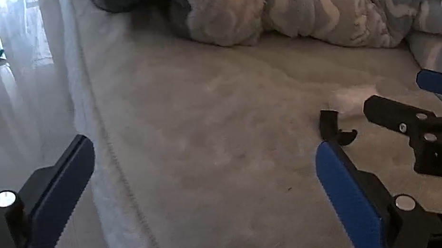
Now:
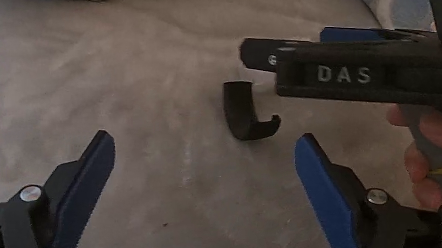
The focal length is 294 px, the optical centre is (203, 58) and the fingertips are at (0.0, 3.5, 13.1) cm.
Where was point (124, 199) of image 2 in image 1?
[260, 174]
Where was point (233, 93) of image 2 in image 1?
[325, 116]
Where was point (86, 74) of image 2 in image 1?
[231, 97]
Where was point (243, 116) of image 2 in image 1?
[332, 131]
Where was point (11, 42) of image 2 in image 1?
[166, 68]
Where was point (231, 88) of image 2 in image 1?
[324, 114]
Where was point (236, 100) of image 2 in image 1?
[327, 121]
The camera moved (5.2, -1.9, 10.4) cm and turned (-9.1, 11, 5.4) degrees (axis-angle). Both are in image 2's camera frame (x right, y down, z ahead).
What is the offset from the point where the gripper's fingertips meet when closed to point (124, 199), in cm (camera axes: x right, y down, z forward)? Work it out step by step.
Match in image 1: (260, 174)
Lens distortion: too large to triangulate
Depth by eye ≈ 13.3 cm
Right of the camera ≈ -4.0 cm
Down from the camera ≈ 7.2 cm
Offset = (right, down, depth) − fingertips = (-4.0, 7.2, 13.3) − (0.0, 3.5, 13.1) = (-4.0, 3.7, 0.2) cm
Between the fingers? no
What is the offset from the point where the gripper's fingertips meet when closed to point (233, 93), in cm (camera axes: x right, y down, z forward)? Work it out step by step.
Match in image 1: (325, 116)
Lens distortion: too large to triangulate
Depth by eye ≈ 19.2 cm
Right of the camera = (x − centre x) × depth ÷ focal length = (233 − 203) × 19.2 ÷ 294 = 2.0 cm
Down from the camera = (y − centre y) × depth ÷ focal length = (93 − 58) × 19.2 ÷ 294 = 2.3 cm
Offset = (right, down, depth) − fingertips = (2.0, 2.3, 19.2) − (0.0, 3.5, 13.1) = (2.0, -1.2, 6.1) cm
Between the fingers? no
